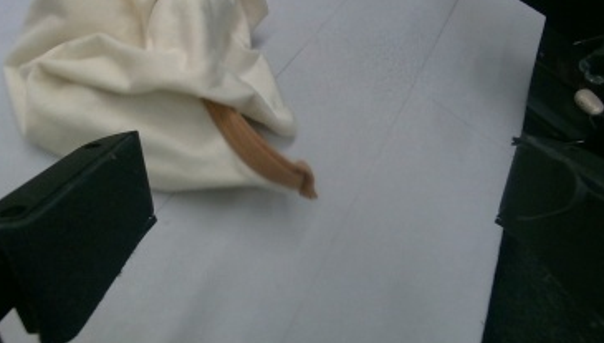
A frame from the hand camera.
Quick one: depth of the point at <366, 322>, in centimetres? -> Looks like 19.5 centimetres.
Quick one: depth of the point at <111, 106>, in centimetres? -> Looks like 18.1 centimetres.
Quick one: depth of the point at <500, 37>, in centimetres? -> Looks like 39.2 centimetres.
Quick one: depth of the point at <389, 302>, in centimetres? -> Looks like 20.5 centimetres.
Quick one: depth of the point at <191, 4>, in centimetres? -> Looks like 19.4 centimetres.
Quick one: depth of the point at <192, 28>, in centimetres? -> Looks like 18.9 centimetres.
